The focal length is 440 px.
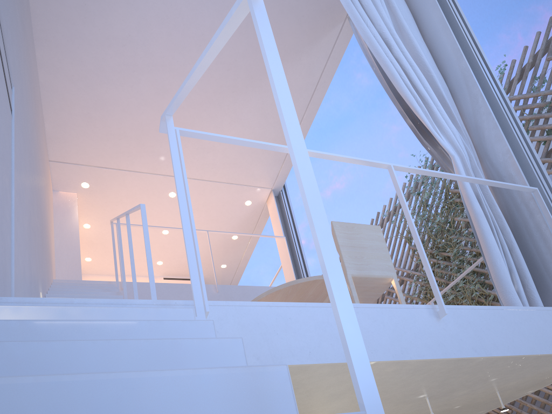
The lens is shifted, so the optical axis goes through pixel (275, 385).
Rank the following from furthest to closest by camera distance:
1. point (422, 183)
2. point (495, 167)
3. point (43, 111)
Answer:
point (422, 183) > point (43, 111) > point (495, 167)

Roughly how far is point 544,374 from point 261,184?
2994 millimetres

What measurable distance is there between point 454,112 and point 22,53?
1827mm

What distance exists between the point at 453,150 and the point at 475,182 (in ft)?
1.35

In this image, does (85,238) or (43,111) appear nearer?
(43,111)

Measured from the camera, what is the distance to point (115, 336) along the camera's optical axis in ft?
2.11

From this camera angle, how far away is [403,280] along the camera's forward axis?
482 cm

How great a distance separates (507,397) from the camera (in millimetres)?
1791

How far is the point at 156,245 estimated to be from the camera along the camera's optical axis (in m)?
4.24

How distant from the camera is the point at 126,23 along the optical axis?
2496 mm

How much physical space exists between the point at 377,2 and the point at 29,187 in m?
1.76

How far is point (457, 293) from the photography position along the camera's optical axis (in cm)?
406

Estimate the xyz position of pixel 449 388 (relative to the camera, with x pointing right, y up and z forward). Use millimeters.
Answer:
(577, -10, 1471)

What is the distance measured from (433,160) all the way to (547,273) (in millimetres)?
3372

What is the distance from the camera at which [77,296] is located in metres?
2.24

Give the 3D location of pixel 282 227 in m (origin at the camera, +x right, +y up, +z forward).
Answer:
(0.05, 1.33, 3.74)

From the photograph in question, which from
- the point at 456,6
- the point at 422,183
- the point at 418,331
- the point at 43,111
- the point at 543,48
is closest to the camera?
the point at 418,331

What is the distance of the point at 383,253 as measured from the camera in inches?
57.7

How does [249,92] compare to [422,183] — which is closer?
[249,92]

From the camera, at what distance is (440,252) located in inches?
167

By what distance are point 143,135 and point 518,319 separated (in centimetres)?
293

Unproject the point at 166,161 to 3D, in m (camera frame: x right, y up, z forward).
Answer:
(-0.83, 1.71, 3.39)
